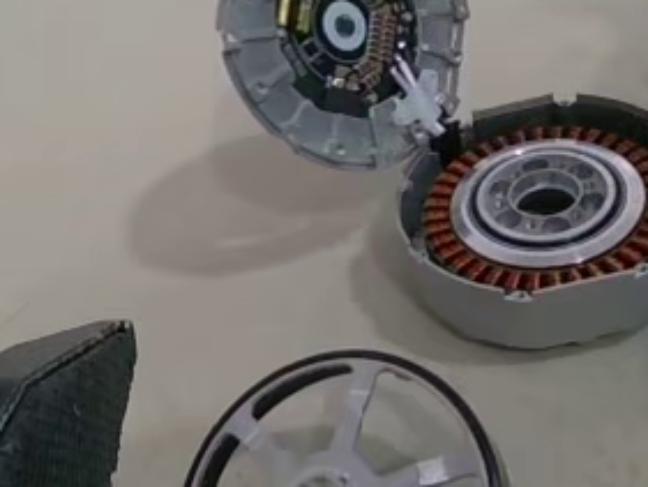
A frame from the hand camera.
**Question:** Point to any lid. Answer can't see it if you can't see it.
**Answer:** (337, 21)

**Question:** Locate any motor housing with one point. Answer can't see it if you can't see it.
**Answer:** (552, 215)

